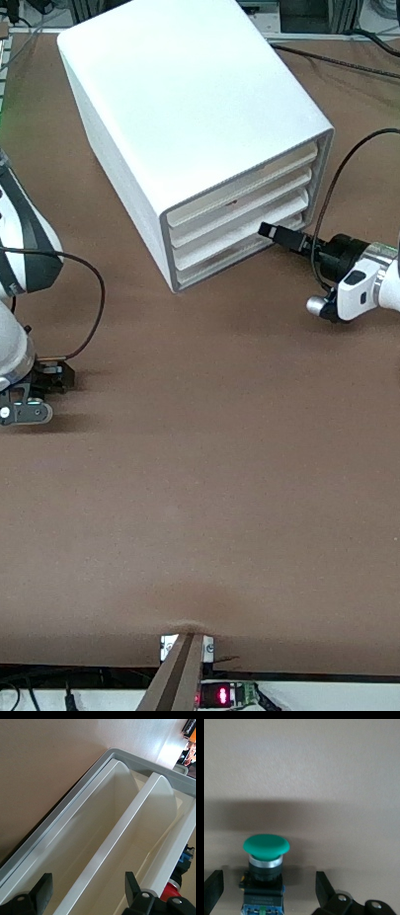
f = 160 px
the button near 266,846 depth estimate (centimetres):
13.2
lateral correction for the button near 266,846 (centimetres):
left 0.2
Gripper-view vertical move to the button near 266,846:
up
